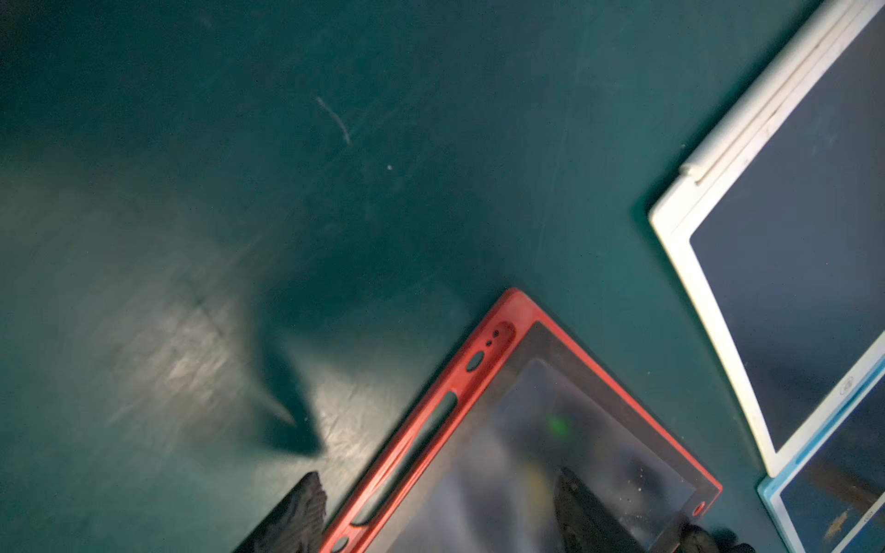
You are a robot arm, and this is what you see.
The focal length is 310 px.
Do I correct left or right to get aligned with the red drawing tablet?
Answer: right
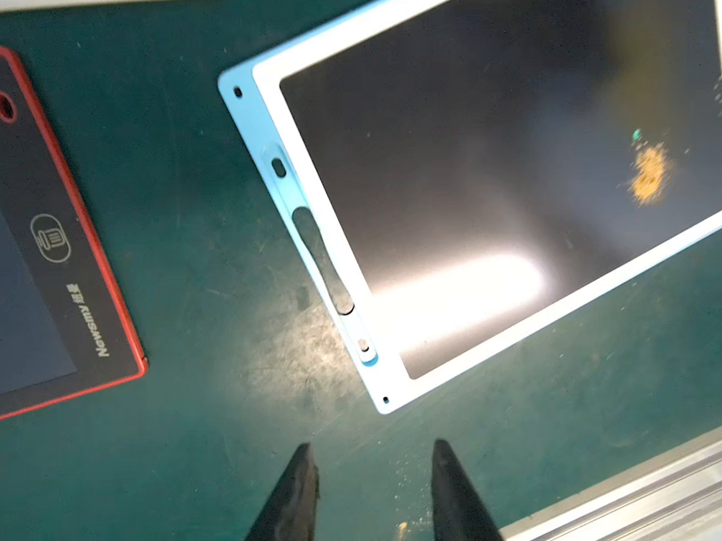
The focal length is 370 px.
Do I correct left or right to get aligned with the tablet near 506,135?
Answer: right
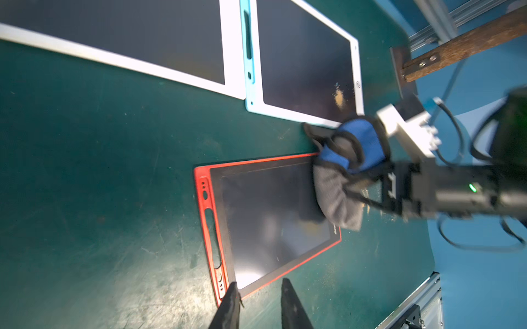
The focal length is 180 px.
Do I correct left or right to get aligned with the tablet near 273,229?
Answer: right
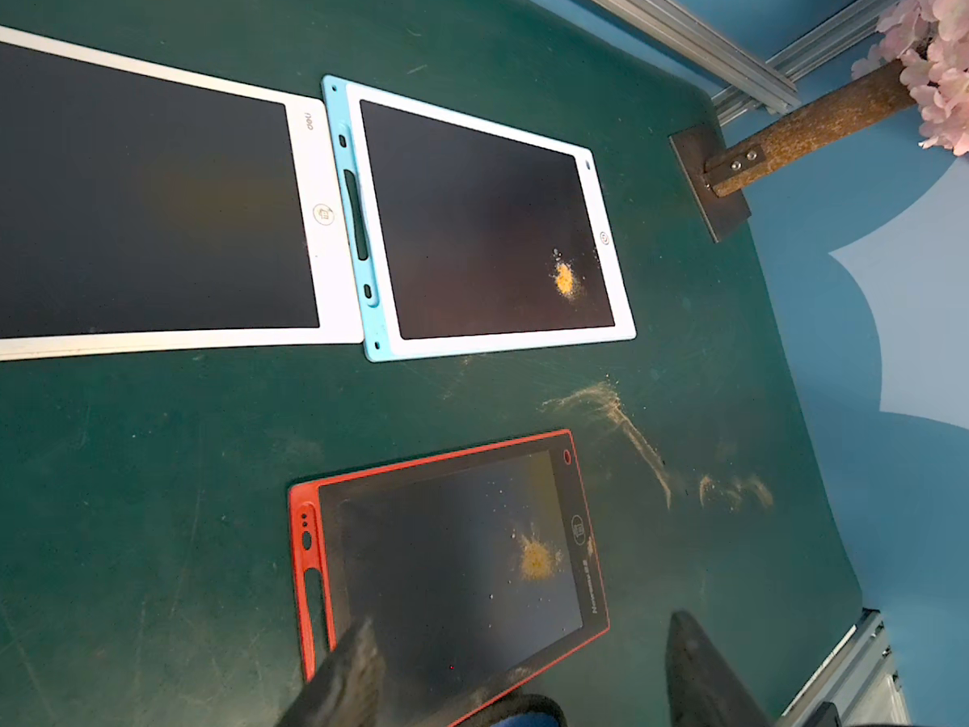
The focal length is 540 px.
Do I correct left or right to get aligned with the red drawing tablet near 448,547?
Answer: left
